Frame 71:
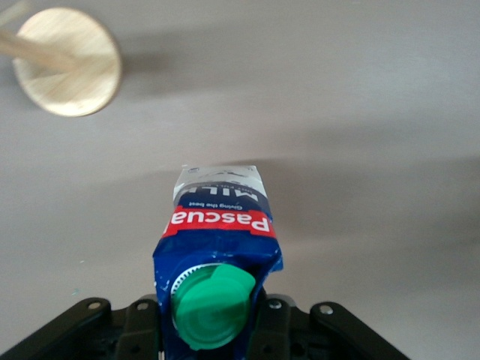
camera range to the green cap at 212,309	10.9 centimetres
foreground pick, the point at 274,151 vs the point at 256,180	The point at 256,180
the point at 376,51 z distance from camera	36.6 centimetres
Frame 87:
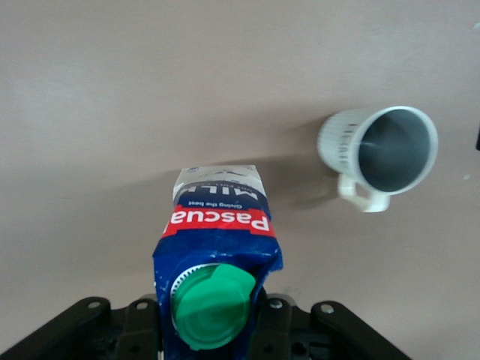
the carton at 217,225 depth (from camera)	12.8 centimetres
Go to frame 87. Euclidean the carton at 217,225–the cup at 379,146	28.9 centimetres
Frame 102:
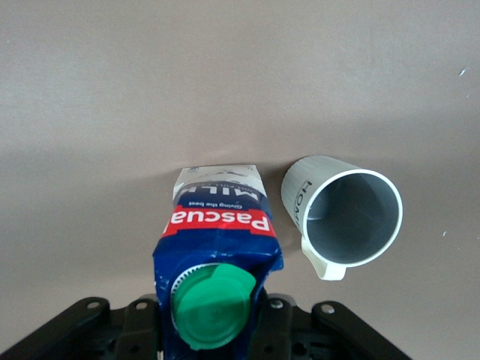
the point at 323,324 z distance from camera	10.0 centimetres
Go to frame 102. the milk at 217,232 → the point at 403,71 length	28.6 centimetres
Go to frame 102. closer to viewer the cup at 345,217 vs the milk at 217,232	The milk
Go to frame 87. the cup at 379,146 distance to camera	34.9 centimetres
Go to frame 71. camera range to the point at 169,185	39.8 centimetres
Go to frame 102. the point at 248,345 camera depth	8.7 centimetres
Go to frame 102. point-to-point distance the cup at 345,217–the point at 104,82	27.7 centimetres
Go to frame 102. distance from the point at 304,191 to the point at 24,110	27.6 centimetres
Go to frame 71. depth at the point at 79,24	34.5 centimetres
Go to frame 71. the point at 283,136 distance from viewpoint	38.6 centimetres
